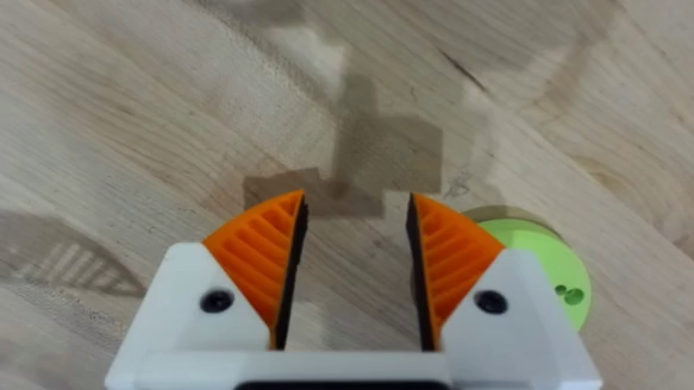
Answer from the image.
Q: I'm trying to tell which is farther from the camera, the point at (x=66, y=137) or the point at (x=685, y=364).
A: point at (x=685, y=364)
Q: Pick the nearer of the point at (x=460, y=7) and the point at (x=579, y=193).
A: point at (x=460, y=7)
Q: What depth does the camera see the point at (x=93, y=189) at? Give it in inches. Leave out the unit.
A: 9.0
